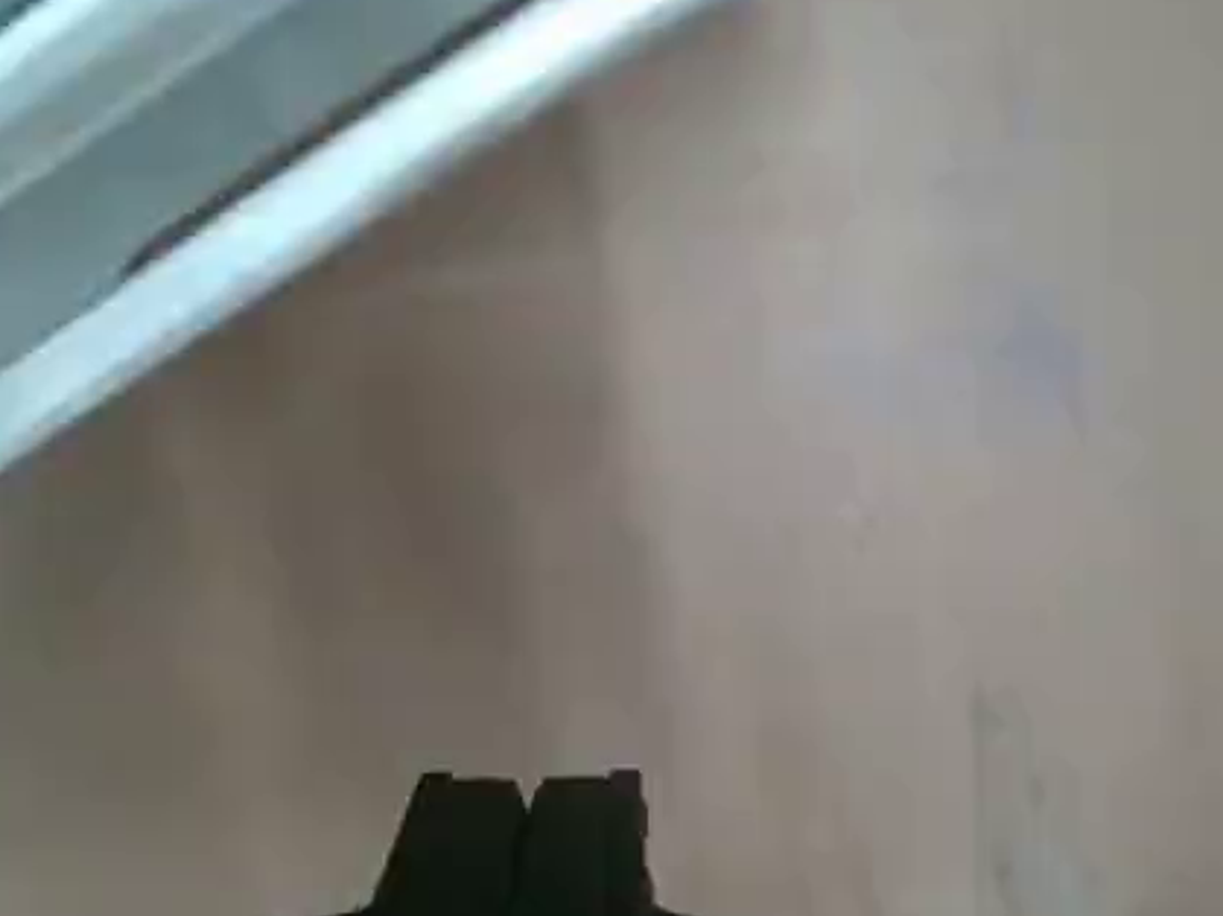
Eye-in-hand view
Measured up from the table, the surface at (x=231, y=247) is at 258 millimeters.
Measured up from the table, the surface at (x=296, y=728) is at 0 millimeters.
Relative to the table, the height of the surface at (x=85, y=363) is 258 millimeters.
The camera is 387 millimeters above the table.
